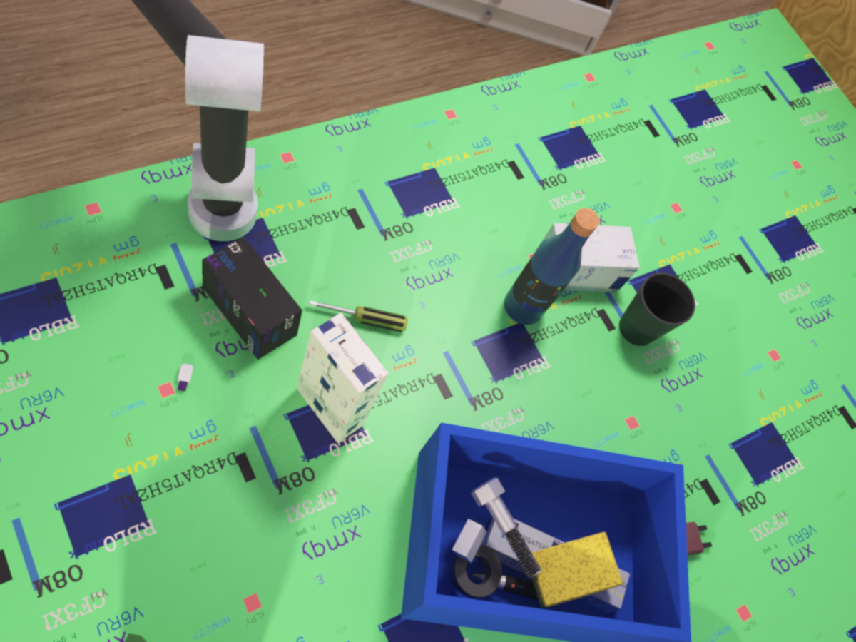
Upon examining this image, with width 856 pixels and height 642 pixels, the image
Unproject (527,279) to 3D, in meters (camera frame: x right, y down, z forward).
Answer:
(0.131, -0.055, 1.098)

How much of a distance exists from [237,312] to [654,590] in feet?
1.970

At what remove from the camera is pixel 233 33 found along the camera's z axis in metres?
2.154

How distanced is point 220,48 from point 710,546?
2.760 ft

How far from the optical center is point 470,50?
2319mm

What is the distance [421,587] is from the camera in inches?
35.01

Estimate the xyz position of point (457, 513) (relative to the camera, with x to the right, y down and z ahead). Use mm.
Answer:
(37, 237, 1033)

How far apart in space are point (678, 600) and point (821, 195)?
2.687 feet

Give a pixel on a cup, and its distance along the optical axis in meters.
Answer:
[662, 304], 1.194 meters

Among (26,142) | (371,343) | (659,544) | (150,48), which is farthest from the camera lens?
(150,48)

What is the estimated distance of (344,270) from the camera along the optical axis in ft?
3.769

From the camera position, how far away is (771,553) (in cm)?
111.0

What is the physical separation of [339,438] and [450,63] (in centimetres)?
152.4

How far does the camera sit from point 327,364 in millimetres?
919

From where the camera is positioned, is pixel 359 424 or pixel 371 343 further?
pixel 371 343

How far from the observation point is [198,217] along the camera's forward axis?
43.09 inches

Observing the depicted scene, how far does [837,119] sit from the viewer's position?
1.515 metres

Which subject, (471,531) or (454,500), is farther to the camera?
(454,500)
